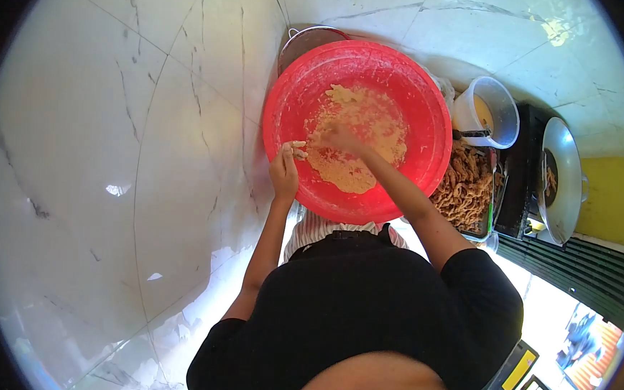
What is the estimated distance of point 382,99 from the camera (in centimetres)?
59.1

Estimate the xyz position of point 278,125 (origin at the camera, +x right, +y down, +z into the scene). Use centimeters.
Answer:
(-8.1, -16.9, 51.0)

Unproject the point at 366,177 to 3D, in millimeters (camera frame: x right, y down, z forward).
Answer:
(157, -50, 623)

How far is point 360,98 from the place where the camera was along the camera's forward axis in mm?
601

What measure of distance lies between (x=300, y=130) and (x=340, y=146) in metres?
0.165

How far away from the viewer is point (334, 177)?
616 millimetres

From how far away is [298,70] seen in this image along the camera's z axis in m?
0.465

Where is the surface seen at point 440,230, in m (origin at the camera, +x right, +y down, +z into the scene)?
(0.206, 0.057, 0.309)

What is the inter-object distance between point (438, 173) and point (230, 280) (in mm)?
536

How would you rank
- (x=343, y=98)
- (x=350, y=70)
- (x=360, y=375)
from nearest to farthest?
(x=360, y=375), (x=350, y=70), (x=343, y=98)

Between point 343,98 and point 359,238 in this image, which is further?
point 343,98

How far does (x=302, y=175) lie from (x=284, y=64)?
30.0 cm

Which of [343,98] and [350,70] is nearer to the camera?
[350,70]

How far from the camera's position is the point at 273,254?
43.5cm

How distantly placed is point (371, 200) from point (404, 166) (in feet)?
0.479

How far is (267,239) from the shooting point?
1.432ft

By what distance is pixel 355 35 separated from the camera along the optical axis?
0.461 m

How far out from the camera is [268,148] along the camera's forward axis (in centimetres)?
47.2

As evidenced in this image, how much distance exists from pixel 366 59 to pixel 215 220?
518mm

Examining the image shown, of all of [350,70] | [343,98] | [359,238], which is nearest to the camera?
[359,238]

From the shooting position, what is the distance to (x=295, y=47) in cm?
48.4

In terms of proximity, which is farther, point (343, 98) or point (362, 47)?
point (343, 98)

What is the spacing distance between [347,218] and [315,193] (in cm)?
9.8
